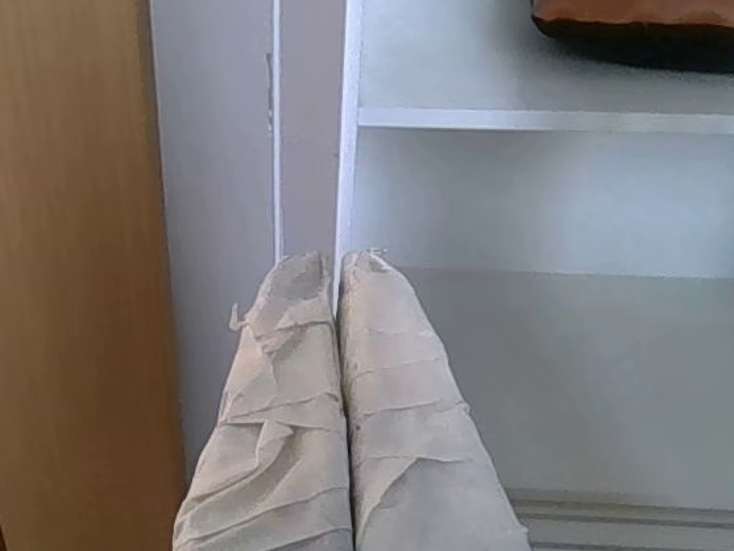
### Pick the farther one: the spot at pixel [540, 54] or the spot at pixel [617, 289].
the spot at pixel [617, 289]

### Of the spot at pixel [335, 69] and the spot at pixel [538, 36], which one is farther from the camera?
the spot at pixel [538, 36]

### Determine the distance from the spot at pixel [335, 69] to the spot at pixel [274, 235]. No need to be exact.
approx. 15 centimeters

### What's the distance from my viewpoint to the spot at pixel [527, 364]? No need to be exact.
approx. 125 centimeters

### Compute the norm of the vector from the spot at pixel [617, 289] to the spot at pixel [540, 54]. No need to be exact.
approx. 58 centimeters

### how far away is the spot at pixel [274, 235] from the camera in this shot
No need to be exact.
approx. 72 centimeters

### Guess how far the spot at pixel [269, 42] is from the lens. No need to be exact.
approx. 64 centimeters

